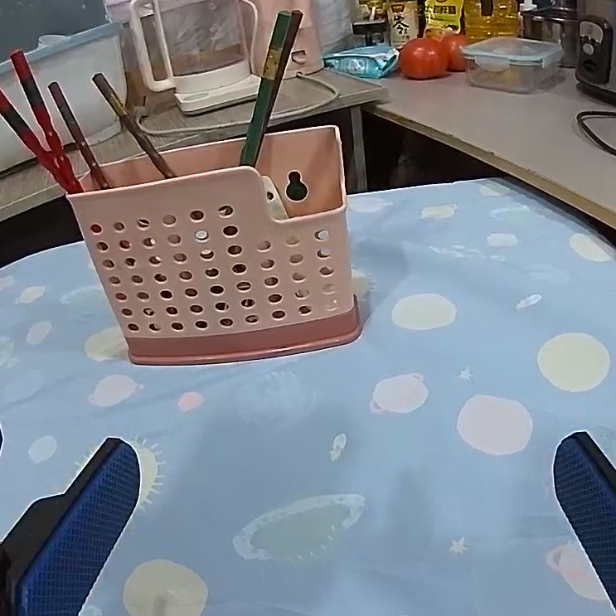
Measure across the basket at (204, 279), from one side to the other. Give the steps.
Real size ~ 16.1 cm
Edge pixels: (200, 146), (233, 360)
Apparent size = sqrt((233 - 200)**2 + (360 - 146)**2) = 217 px
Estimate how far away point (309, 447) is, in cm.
30.8
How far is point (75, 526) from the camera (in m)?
0.079
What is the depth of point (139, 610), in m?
0.221
